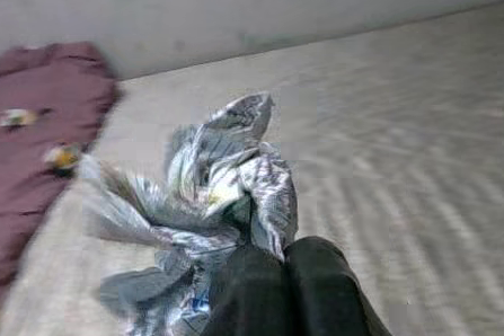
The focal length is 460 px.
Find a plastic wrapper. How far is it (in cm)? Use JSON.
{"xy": [228, 197], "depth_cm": 12.0}
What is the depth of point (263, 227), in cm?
11.3
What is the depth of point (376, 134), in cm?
84.9
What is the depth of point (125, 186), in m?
0.13
